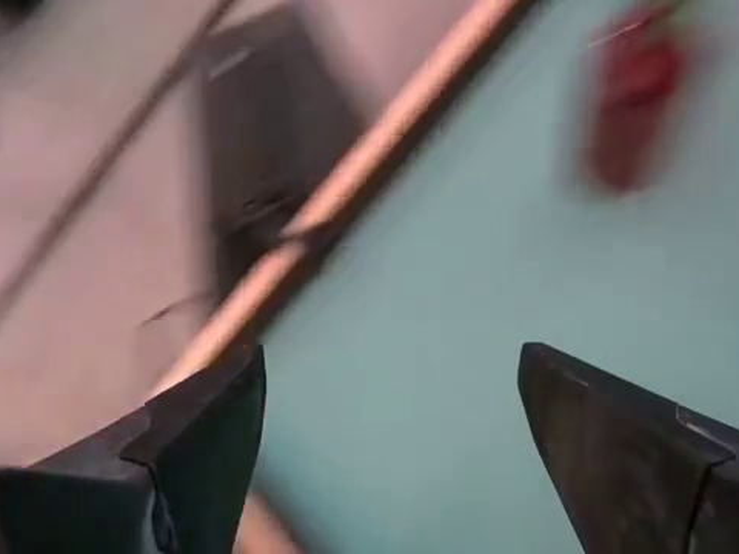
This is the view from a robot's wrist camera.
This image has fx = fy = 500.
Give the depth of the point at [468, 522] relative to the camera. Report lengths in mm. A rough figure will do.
It's about 310 mm away.
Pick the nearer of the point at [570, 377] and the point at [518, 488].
the point at [570, 377]
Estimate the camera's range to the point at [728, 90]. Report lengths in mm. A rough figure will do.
Around 322 mm.
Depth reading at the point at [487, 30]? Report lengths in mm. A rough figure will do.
367 mm from the camera.
